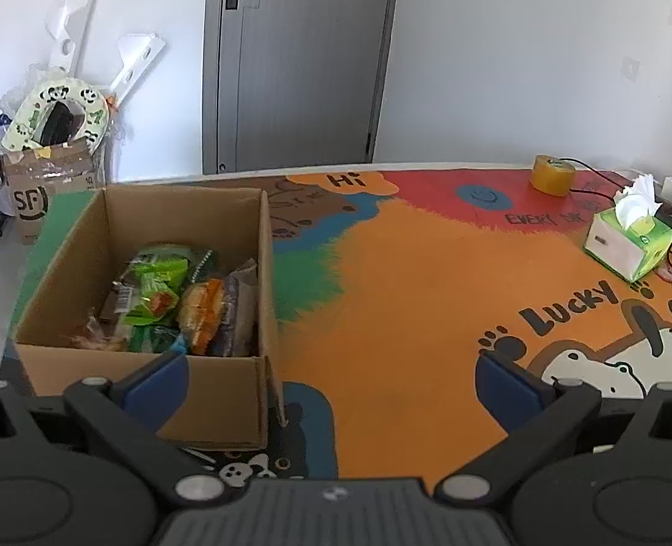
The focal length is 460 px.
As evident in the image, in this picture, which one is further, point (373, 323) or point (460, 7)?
point (460, 7)

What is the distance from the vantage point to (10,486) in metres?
0.051

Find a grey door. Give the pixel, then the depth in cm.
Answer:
[302, 11], 181.0 cm

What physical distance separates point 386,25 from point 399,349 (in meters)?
2.030

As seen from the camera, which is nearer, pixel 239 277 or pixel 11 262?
pixel 239 277

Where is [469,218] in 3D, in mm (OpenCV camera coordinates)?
(192, -78, 632)

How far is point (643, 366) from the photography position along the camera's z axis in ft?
1.315

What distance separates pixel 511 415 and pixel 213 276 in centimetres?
34.0

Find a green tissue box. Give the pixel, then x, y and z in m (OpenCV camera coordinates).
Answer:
(631, 243), at (0.396, -0.034, 0.514)

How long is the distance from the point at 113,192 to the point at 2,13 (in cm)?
181.9

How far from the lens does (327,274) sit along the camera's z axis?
484 millimetres

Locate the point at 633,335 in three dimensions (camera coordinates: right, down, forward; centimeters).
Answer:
(34.6, 7.7, 44.3)

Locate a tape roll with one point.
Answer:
(553, 173)

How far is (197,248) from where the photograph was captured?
415 mm

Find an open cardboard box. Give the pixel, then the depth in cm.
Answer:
(64, 268), 29.5 cm

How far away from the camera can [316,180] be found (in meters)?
0.677

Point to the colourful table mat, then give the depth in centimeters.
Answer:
(411, 304), 45.7 centimeters

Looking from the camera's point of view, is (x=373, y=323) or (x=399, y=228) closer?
(x=373, y=323)

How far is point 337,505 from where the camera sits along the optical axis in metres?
0.058

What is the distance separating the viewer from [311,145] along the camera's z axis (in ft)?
7.343

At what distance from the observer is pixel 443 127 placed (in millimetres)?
1736

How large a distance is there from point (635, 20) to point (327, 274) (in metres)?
1.042
